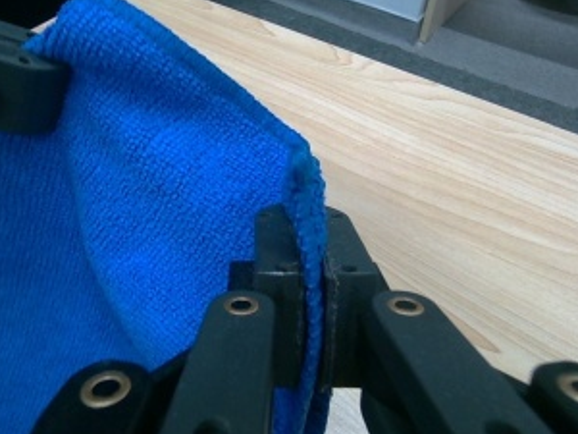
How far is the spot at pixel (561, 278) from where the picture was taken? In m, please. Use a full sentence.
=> The z-distance from the camera to the spot at pixel (561, 278) is 0.243 m.
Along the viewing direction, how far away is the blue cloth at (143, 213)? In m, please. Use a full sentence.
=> From the lens, the blue cloth at (143, 213) is about 0.110 m away.
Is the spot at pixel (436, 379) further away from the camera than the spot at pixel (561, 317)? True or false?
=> False.
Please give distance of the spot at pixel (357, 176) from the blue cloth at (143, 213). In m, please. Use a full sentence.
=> The spot at pixel (357, 176) and the blue cloth at (143, 213) are 0.198 m apart.
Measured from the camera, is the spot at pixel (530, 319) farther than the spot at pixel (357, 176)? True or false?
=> False.
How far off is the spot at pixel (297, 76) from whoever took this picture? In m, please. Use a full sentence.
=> The distance between the lens and the spot at pixel (297, 76) is 0.355 m.
